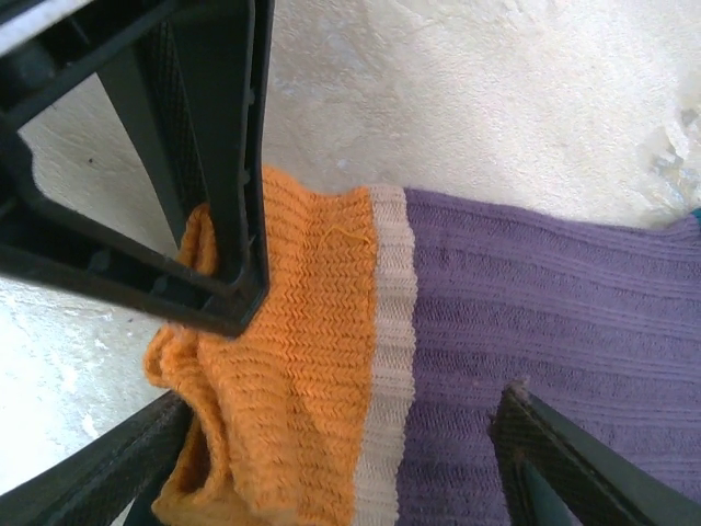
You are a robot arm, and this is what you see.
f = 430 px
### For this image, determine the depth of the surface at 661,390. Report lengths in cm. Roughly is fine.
~14 cm

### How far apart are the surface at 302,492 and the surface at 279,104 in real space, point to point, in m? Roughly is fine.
~0.10 m

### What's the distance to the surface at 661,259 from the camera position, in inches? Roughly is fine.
~6 in

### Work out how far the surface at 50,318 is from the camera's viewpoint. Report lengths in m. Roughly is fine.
~0.10 m

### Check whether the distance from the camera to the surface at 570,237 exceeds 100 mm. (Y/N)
Y

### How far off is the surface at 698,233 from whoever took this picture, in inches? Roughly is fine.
~6 in

